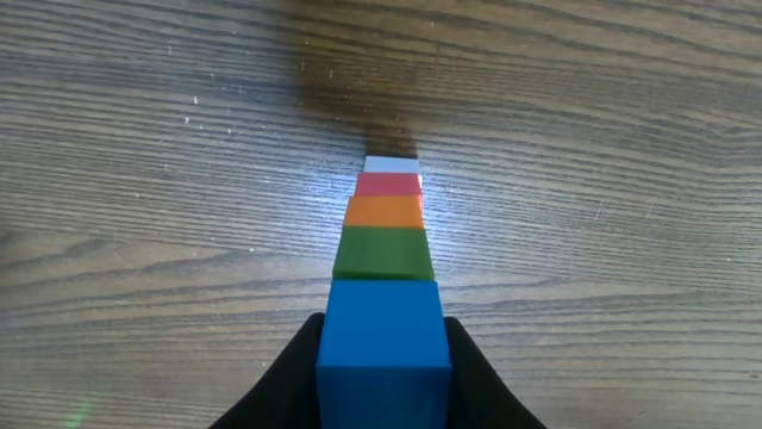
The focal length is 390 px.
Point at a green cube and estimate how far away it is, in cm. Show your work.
Position in the image: (382, 254)
Edges: (339, 252), (429, 254)
Apparent size = √((429 - 339)² + (254 - 252)²) = 90 px
Physical size ≈ 2.5 cm
Depth = focal length · physical size / apparent size = 390 · 2.5 / 90 = 10.8 cm
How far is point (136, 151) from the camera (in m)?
0.193
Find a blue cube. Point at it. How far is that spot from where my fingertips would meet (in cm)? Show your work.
Where the fingertips would meet: at (380, 338), depth ≈ 9.9 cm
Blue cube: at (385, 368), depth ≈ 7.5 cm
Forward = object depth - fingertip depth = 7.5 - 9.9 = -2.4 cm
Right of the fingertips ≈ 0.1 cm
Down from the fingertips ≈ -0.2 cm
Straight-line distance = √(forward² + right² + down²) = √((-2.4)² + 0.1² + (-0.2)²) = 2.4 cm
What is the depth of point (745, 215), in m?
0.201
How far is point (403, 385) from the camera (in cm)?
7.0
